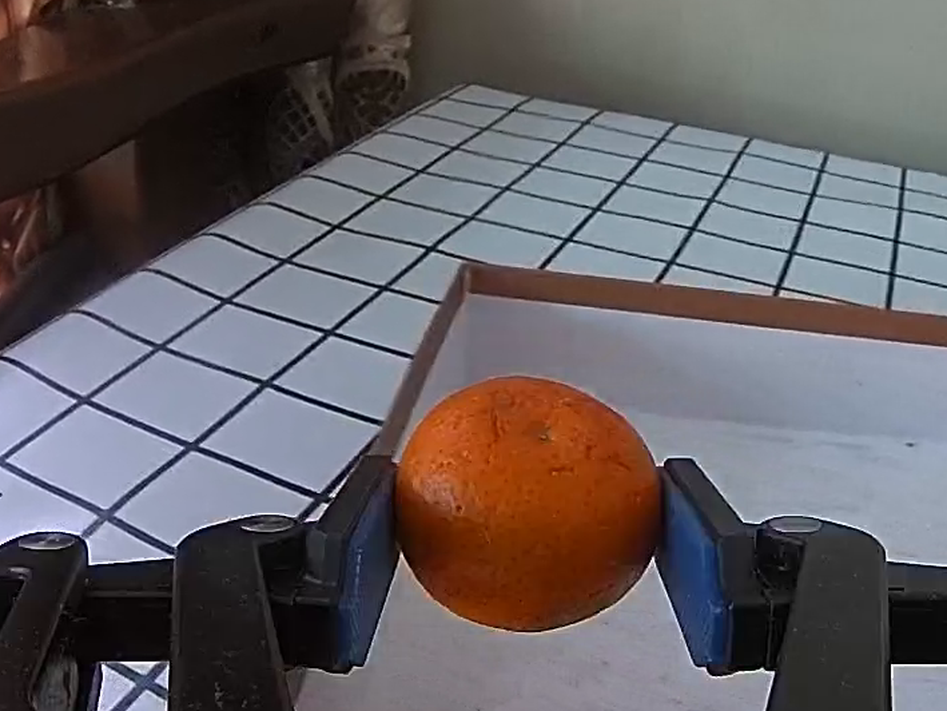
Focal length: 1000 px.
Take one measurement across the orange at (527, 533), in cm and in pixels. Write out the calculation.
True size ~ 3.7 cm
Opposite edges: (527, 377), (527, 632)
Size in the image = 632 - 377 = 255 px
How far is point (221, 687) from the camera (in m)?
0.070
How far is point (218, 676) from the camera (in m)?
0.072
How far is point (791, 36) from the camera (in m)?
0.610
